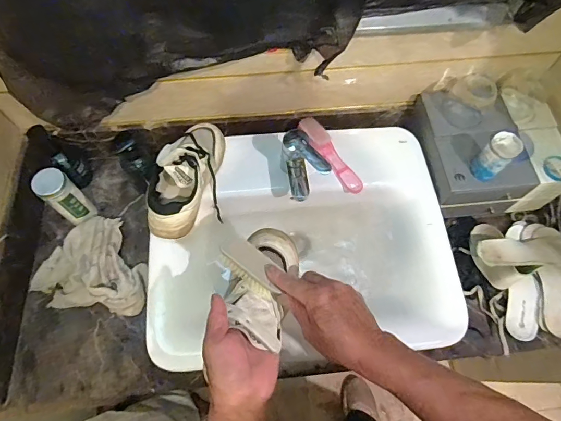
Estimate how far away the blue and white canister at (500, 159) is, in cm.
70.2
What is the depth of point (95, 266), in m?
0.729
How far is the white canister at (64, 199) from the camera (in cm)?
76.9
